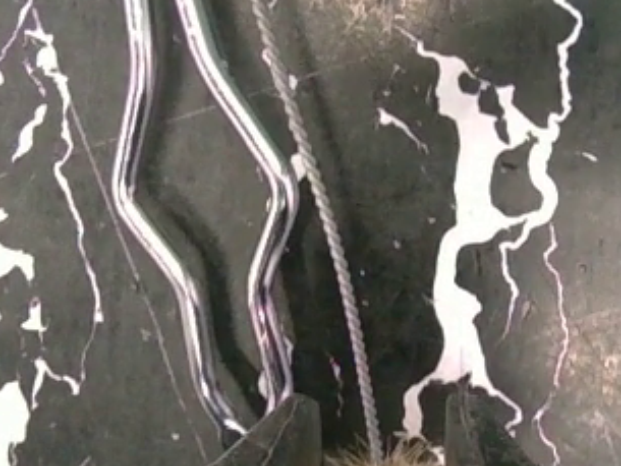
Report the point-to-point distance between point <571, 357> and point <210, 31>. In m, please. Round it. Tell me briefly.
Somewhere around 0.09 m.
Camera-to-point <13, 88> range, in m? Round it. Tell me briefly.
About 0.17 m.
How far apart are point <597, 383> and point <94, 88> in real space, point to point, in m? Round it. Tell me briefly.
Roughly 0.11 m in a straight line.
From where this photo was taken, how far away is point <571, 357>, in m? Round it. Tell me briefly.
Approximately 0.17 m.
